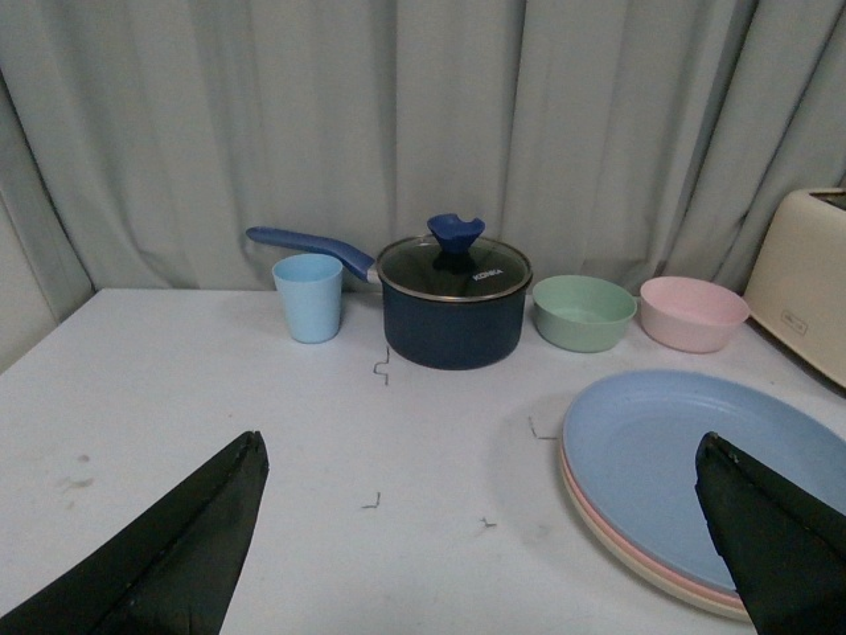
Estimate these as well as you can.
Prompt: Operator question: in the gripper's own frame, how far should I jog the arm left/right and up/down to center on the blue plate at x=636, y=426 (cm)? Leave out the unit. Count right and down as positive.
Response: +18.5, +24.7

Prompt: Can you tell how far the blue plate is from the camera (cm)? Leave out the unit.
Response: 47.4

